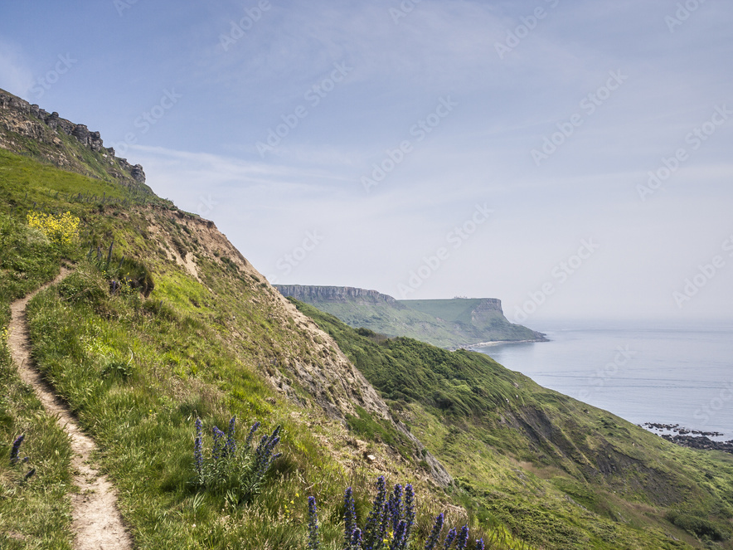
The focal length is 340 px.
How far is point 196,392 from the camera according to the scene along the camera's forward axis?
7749 mm

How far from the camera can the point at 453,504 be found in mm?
8595

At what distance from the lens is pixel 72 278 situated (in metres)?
11.5

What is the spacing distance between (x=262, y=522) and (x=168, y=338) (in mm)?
10212

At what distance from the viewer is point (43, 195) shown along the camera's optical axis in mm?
27389

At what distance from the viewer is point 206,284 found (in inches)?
1510

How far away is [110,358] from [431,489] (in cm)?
1079

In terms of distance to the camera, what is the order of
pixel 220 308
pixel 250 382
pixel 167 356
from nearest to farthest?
pixel 167 356 → pixel 250 382 → pixel 220 308

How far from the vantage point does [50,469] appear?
422cm

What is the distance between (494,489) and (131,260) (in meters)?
66.1

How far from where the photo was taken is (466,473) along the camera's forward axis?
212 feet

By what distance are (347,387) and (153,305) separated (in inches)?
1330

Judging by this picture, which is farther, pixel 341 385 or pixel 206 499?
pixel 341 385

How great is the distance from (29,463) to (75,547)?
1.56m

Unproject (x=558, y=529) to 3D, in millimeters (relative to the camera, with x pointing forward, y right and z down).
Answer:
(45532, 24560, 32959)

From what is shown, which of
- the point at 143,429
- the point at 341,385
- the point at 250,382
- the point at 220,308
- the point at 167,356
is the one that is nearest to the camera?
the point at 143,429

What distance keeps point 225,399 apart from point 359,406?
37.0m

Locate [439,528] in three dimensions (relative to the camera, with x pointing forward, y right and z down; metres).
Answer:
(3.67, 0.76, 2.69)

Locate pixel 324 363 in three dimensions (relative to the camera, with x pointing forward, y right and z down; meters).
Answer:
(43.67, -5.55, 11.41)

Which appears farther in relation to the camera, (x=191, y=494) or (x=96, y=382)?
(x=96, y=382)

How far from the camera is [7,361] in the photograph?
5.88 meters

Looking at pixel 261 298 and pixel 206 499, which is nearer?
pixel 206 499

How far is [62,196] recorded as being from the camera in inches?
1231
